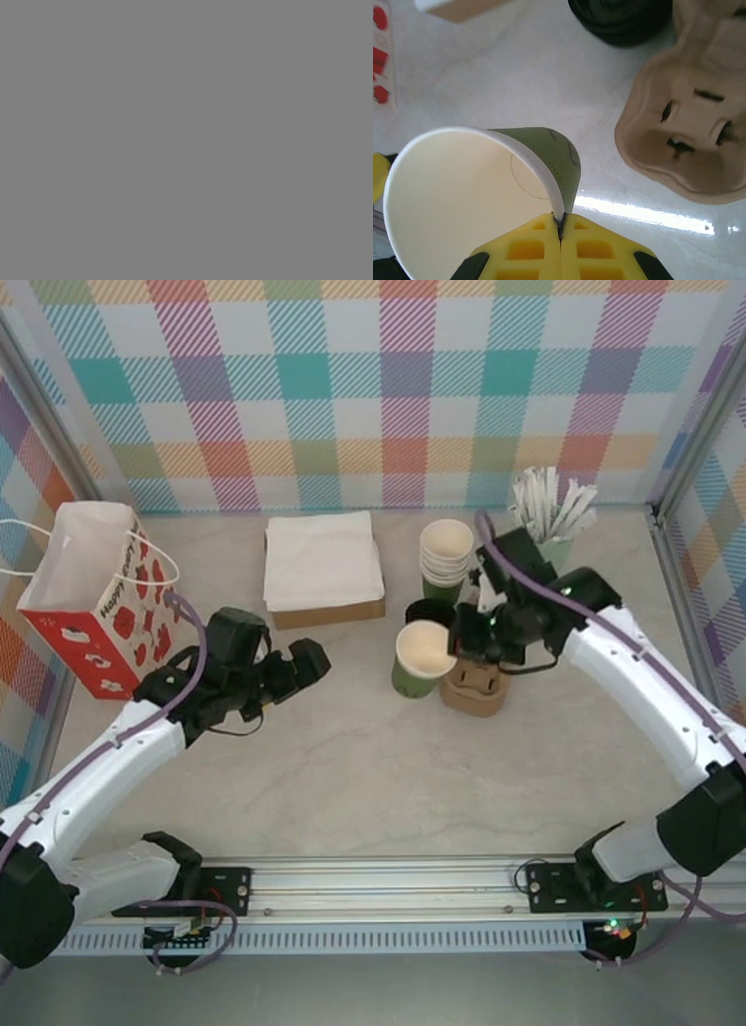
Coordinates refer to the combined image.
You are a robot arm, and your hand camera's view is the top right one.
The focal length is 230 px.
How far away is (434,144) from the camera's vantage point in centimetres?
10.5

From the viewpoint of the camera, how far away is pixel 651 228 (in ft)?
0.933

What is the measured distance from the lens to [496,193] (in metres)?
0.163

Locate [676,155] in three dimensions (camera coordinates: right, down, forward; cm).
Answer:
(10.1, 1.2, 19.2)

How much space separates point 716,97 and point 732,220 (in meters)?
0.147

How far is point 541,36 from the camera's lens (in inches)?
12.36

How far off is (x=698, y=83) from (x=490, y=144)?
168 mm

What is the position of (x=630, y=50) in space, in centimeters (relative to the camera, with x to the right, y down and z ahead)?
(8.6, -10.4, 26.5)

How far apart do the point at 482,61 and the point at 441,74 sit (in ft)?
0.333

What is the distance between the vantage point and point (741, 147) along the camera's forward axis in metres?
0.162

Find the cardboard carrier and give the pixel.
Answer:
(688,134)

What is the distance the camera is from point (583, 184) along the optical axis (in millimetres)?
318

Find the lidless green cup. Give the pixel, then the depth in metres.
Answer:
(472, 186), 0.149 metres

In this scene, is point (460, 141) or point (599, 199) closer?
point (460, 141)

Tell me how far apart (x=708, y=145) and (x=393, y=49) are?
573 millimetres

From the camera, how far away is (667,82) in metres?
0.183

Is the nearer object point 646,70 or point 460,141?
point 460,141

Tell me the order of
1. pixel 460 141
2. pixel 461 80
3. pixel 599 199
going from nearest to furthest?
pixel 460 141, pixel 599 199, pixel 461 80

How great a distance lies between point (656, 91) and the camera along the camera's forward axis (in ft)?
0.588
